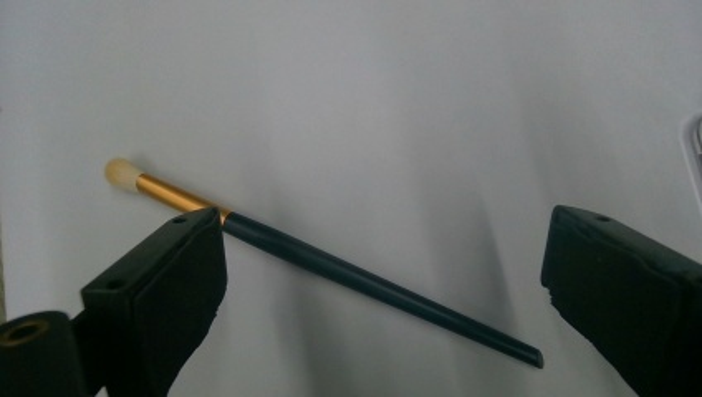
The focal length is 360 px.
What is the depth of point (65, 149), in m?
0.136
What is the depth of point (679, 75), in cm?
12.1
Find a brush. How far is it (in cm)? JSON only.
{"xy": [331, 265], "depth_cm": 11.7}
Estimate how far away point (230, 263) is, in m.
0.124
